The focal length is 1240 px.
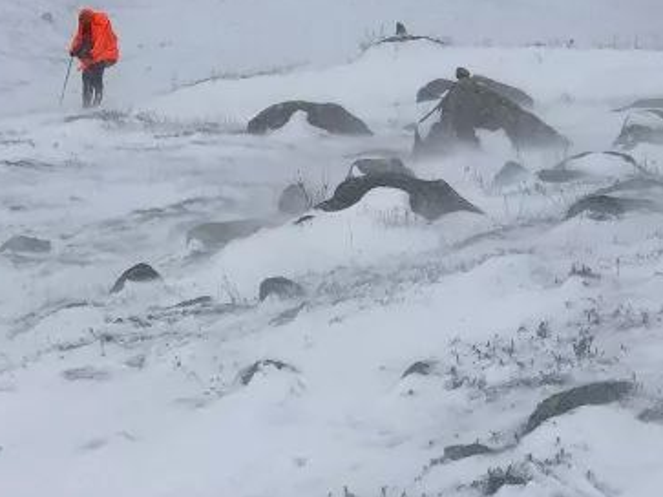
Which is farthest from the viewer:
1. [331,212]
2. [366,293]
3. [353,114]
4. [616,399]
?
[353,114]

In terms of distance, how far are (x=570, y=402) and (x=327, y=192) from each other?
921cm

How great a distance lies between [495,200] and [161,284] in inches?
184

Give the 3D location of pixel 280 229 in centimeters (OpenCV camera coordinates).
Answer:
(-53, -20, 1279)

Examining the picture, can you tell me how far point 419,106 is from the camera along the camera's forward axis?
2194 centimetres

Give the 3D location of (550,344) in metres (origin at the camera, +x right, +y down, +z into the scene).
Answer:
(1.40, 0.61, 8.07)

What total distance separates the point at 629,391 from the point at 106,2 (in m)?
35.1

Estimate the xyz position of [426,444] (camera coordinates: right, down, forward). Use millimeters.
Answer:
(525, 1089, 6955)

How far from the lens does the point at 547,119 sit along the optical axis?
1998 cm

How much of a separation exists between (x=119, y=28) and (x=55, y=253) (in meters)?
24.2

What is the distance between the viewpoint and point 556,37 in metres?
39.6

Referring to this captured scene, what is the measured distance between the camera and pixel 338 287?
35.5ft

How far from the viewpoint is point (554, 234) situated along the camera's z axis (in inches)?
457

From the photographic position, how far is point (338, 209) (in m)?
13.0

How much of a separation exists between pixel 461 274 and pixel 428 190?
3.72 meters

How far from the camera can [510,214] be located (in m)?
13.7

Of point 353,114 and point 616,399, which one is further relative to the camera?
point 353,114

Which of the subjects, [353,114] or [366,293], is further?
[353,114]

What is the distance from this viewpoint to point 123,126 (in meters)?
21.4

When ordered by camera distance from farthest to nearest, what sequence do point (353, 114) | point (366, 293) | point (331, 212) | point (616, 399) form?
point (353, 114)
point (331, 212)
point (366, 293)
point (616, 399)

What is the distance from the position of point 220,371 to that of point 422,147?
9333 mm

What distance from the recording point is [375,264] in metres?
11.9
